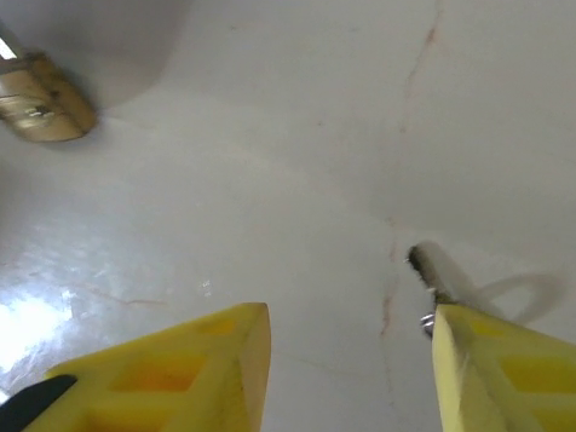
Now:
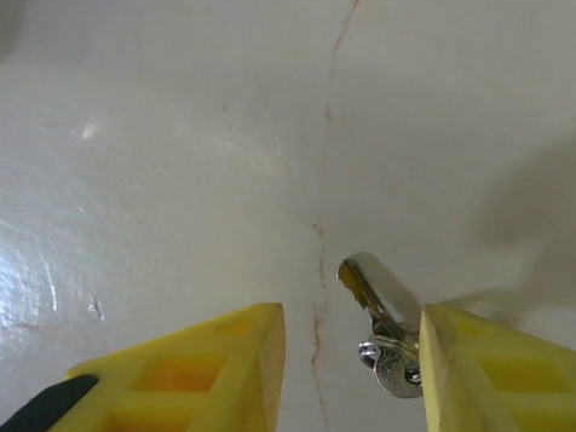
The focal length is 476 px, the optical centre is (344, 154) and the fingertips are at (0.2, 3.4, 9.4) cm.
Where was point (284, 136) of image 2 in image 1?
[366, 146]
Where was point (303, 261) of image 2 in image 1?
[378, 248]
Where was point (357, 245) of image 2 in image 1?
[423, 234]
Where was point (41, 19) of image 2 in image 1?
[183, 57]
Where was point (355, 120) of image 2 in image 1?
[423, 133]
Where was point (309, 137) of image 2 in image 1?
[386, 147]
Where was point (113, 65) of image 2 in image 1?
[234, 91]
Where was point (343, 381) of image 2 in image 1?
[406, 352]
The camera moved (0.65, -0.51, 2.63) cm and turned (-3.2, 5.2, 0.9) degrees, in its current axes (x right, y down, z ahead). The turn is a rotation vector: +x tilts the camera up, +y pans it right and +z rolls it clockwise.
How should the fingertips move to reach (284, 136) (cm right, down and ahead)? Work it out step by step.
Same point in image 1: (366, 146)
Lens distortion: small
Corrected for the turn = (366, 146) rotated by (3.2, -5.2, -0.9) degrees = (322, 119)
Disparity in x = 322 - 284 = 38 px
Pixels from centre = 322 - 344 = -22 px
Depth = (focal length × move right - pixels from centre × move ahead) / disparity = (476 × 0.65 - (-22) × 2.63) / 38 = (309.4 - (-57.86)) / 38 = 367.26 / 38 = 9.7 cm
Right of the camera = (x - centre x) × depth / focal length = (284 - 344) × 9.7 / 476 = -1.2 cm
Down from the camera = (y - centre y) × depth / focal length = (136 - 154) × 9.7 / 476 = -0.4 cm
From the fingertips = (right, down, depth) - fingertips = (-1.2, -0.4, 9.7) - (0.2, 3.4, 9.4) = (-1.4, -3.8, 0.3) cm
If I closed now, would that point be between the fingertips? no
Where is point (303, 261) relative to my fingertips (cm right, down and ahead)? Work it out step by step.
Same point in image 1: (378, 248)
Lens distortion: small
Corrected for the turn = (378, 248) rotated by (3.2, -5.2, -0.9) degrees = (336, 220)
Disparity in y = 220 - 261 = -41 px
Pixels from centre = 220 - 154 = 66 px
Depth = (focal length × move down - pixels from centre × move ahead) / disparity = (476 × (-0.51) - 66 × 2.63) / (-41) = (-242.76 - 173.58) / (-41) = -416.34 / (-41) = 10.2 cm
Right of the camera = (x - centre x) × depth / focal length = (303 - 344) × 10.2 / 476 = -0.9 cm
Down from the camera = (y - centre y) × depth / focal length = (261 - 154) × 10.2 / 476 = 2.3 cm
From the fingertips = (right, down, depth) - fingertips = (-0.9, 2.3, 10.2) - (0.2, 3.4, 9.4) = (-1.1, -1.1, 0.8) cm
If I closed now, would that point be between the fingertips? maybe
